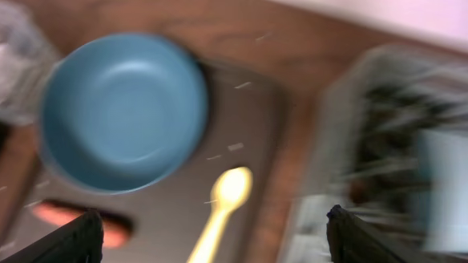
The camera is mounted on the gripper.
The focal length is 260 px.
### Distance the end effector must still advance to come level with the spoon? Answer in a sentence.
To be level with the spoon, the gripper must still advance 194 millimetres.

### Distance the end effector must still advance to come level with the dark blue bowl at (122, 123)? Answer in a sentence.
To be level with the dark blue bowl, the gripper must still advance 259 millimetres.

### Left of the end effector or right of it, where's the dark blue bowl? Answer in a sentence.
Relative to the end effector, the dark blue bowl falls on the left.

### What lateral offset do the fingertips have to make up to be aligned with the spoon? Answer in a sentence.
The horizontal offset in the image from the tool tip to the spoon is 25 millimetres right.

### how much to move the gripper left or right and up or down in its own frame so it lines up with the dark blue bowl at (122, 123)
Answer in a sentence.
In the gripper's own frame, pointing the fingers straight at the dark blue bowl at (122, 123) calls for a shift of 122 millimetres left and 60 millimetres down.

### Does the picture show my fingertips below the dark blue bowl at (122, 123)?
Yes.

